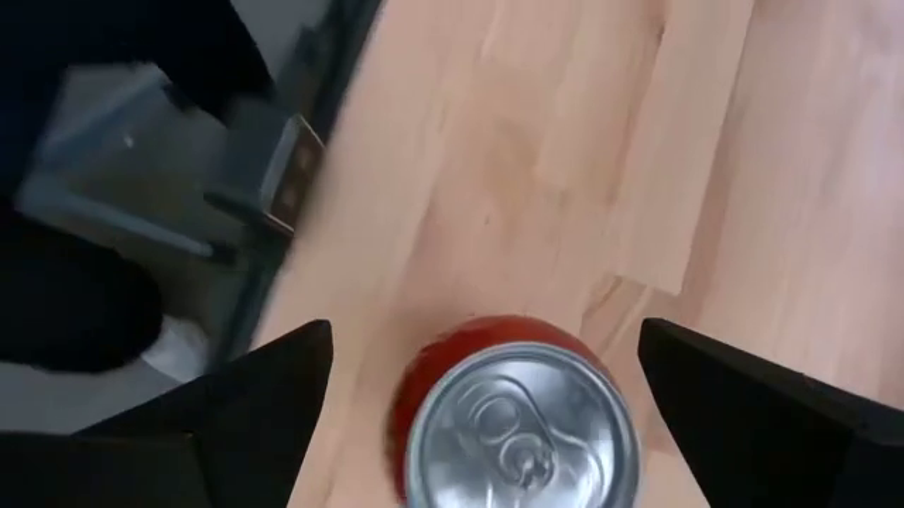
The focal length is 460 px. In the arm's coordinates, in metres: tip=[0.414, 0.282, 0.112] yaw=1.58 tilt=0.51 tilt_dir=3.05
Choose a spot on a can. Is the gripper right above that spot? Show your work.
Can: at (513, 436)
Where the gripper would land: (492, 335)
Gap right in the picture: about 0.004 m
Gap up in the picture: about -0.022 m
Picture right, in the arm's axes = (cos(yaw), sin(yaw)) = (cos(1.58), sin(1.58)) = (-0.009, 1.000)
Picture up, in the arm's axes = (-sin(yaw), cos(yaw)) = (-1.000, -0.009)
Move = gap right * picture right + gap up * picture up = 0.004 * (-0.009, 1.000) + (-0.022) * (-1.000, -0.009) = (0.022, 0.004) m
Target = tip + move = (0.414, 0.282) + (0.022, 0.004) = (0.436, 0.286) m
Distance to move = sqrt(0.022^2 + 0.004^2) = 0.022 m
Lined up (within 0.02 m)? 0.022 >= 0.02, so no
